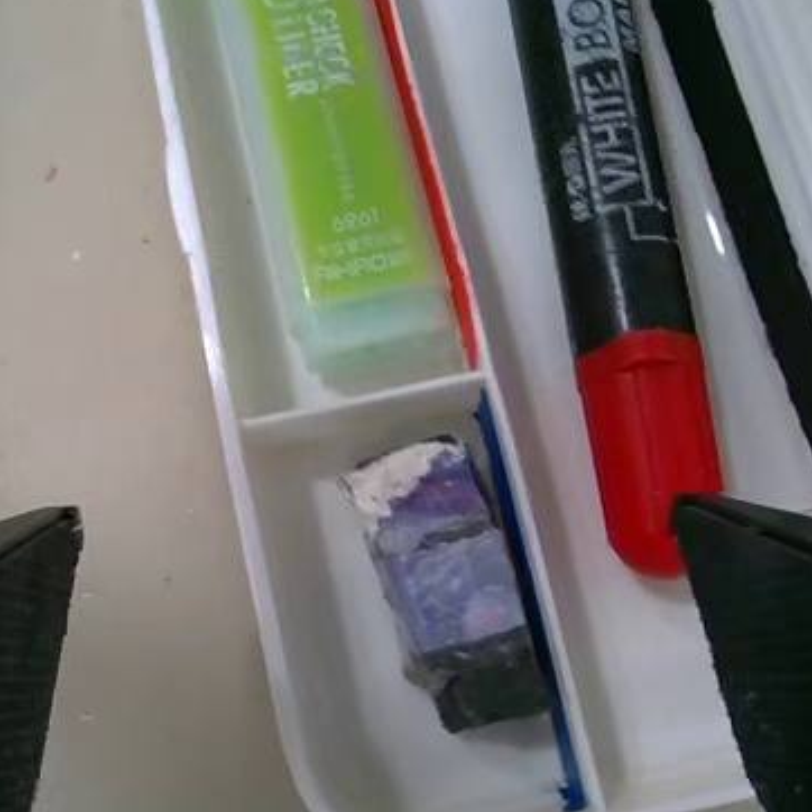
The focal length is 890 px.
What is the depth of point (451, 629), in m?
0.124
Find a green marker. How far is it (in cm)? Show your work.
Location: (346, 214)
Opposite edges: (249, 163), (404, 125)
Size in pixels = √((404 - 249)² + (163 - 125)²) = 160 px
Real size ≈ 2.7 cm
Depth = focal length · real size / size in pixels = 890 · 2.7 / 160 = 15.0 cm
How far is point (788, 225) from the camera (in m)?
0.142
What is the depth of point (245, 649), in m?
0.148
